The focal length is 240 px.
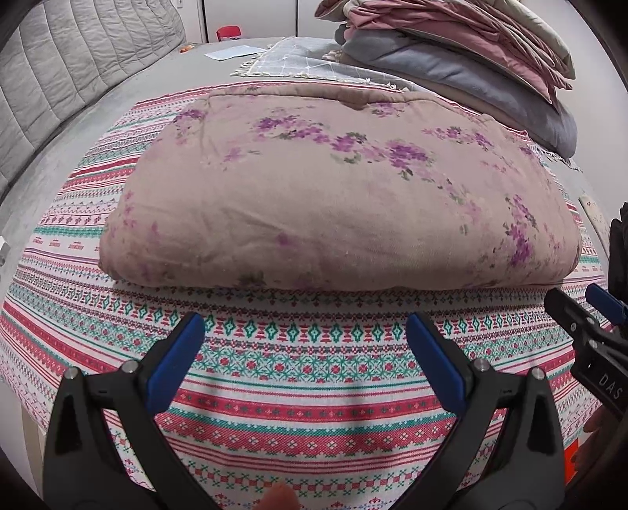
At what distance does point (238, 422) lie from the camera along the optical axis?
0.144 meters

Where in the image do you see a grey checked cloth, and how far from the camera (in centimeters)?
(298, 63), 60.5 centimeters

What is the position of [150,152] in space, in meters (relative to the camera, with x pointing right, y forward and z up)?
(-0.158, 0.196, 0.099)

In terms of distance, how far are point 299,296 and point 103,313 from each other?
0.205 metres

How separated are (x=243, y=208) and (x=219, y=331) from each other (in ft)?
0.353

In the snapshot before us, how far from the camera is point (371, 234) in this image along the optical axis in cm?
14.4

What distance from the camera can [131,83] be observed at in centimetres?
64.9

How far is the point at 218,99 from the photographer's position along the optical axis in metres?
0.279

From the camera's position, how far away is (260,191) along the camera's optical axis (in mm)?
150

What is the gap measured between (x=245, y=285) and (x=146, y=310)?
0.380 feet

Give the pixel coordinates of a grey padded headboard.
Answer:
(70,66)

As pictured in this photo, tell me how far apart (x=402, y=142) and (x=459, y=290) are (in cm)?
15.5

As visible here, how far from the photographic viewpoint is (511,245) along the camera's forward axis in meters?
0.143

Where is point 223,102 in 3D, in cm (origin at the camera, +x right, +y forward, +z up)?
(-11.0, 27.0, 19.8)

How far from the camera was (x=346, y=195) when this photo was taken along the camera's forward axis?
149mm

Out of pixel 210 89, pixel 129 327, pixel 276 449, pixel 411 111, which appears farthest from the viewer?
pixel 210 89

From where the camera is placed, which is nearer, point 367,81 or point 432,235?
point 432,235

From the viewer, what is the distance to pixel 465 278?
0.500ft

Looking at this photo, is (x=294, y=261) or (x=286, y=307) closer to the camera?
(x=294, y=261)
